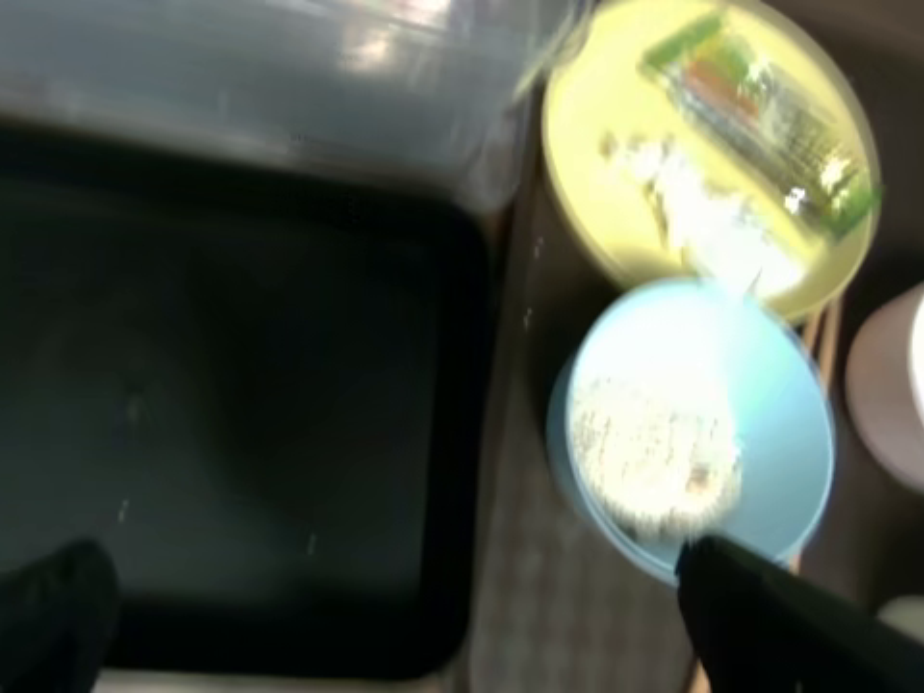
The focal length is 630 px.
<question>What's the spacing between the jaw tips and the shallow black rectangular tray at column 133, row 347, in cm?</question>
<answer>19.7 cm</answer>
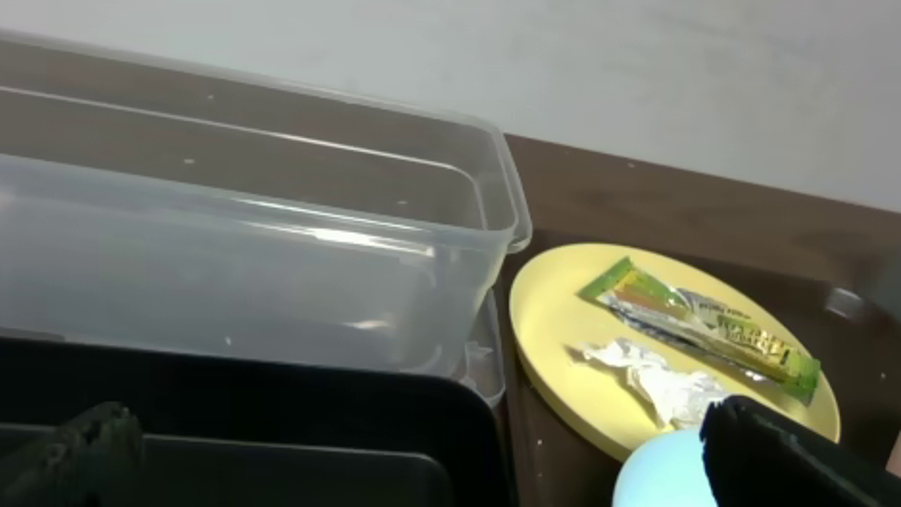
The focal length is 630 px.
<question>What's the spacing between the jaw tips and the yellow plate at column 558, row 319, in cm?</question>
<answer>29.9 cm</answer>
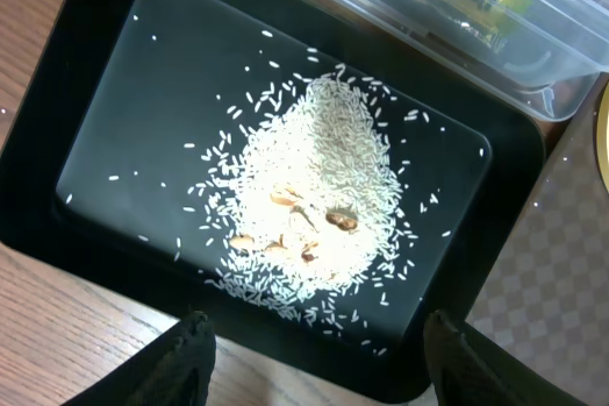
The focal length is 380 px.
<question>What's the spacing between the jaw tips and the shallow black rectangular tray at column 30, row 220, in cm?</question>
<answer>21.2 cm</answer>
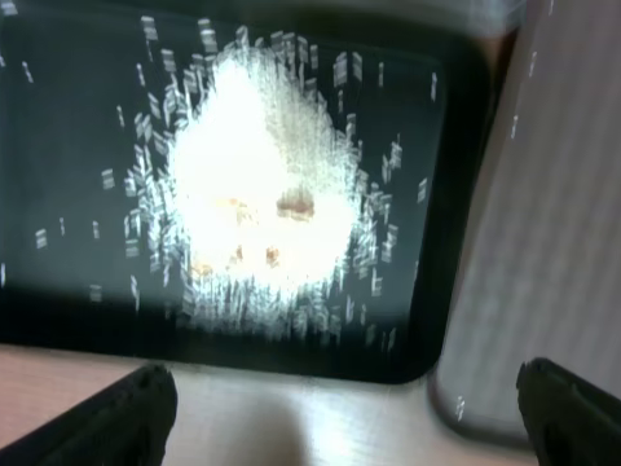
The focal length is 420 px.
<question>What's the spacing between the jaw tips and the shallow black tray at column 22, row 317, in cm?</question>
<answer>22.2 cm</answer>
